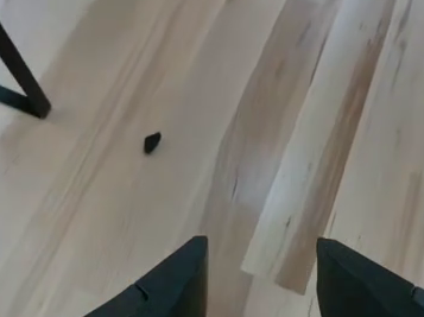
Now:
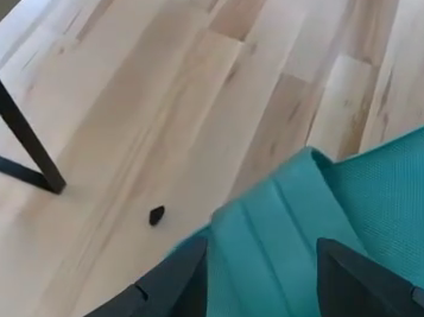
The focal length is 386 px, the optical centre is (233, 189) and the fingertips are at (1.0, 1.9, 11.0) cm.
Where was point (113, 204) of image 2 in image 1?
[104, 130]
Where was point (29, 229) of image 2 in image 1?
[11, 155]
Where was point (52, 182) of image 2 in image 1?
[36, 104]
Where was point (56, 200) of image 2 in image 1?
[40, 124]
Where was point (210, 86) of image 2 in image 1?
[212, 0]
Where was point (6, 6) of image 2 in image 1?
out of view
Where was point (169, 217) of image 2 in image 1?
[165, 146]
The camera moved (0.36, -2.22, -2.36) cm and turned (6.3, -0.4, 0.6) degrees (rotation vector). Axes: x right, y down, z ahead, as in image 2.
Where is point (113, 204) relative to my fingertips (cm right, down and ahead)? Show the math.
Match in image 1: (104, 130)
Lens distortion: small
With the camera's turn undone = (104, 130) rotated by (-6.3, 0.4, -0.6) degrees = (108, 174)
Parallax in y = 174 - 204 = -30 px
Pixels from centre = 174 - 189 = -15 px
Depth = (focal length × move down - pixels from centre × move ahead) / parallax = (386 × (-2.22) - (-15) × (-2.36)) / (-30) = (-856.92 - 35.4) / (-30) = -892.32 / (-30) = 29.7 cm
Right of the camera = (x - centre x) × depth / focal length = (113 - 233) × 29.7 / 386 = -9.2 cm
Down from the camera = (y - centre y) × depth / focal length = (204 - 189) × 29.7 / 386 = 1.2 cm
From the fingertips = (right, down, depth) - fingertips = (-9.2, 1.2, 29.7) - (1.0, 1.9, 11.0) = (-10.2, -0.7, 18.7) cm
Would the fingertips close on that exact spot? no
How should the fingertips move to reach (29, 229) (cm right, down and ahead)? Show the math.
Match in image 1: (11, 155)
Lens distortion: small
With the camera's turn undone = (11, 155) rotated by (-6.3, 0.4, -0.6) degrees = (15, 200)
Parallax in y = 200 - 229 = -29 px
Pixels from centre = 200 - 189 = 11 px
Depth = (focal length × move down - pixels from centre × move ahead) / parallax = (386 × (-2.22) - 11 × (-2.36)) / (-29) = (-856.92 - (-25.96)) / (-29) = -830.96 / (-29) = 28.7 cm
Right of the camera = (x - centre x) × depth / focal length = (29 - 233) × 28.7 / 386 = -15.2 cm
Down from the camera = (y - centre y) × depth / focal length = (229 - 189) × 28.7 / 386 = 3.0 cm
From the fingertips = (right, down, depth) - fingertips = (-15.2, 3.0, 28.7) - (1.0, 1.9, 11.0) = (-16.2, 1.1, 17.7) cm
Would the fingertips close on that exact spot? no
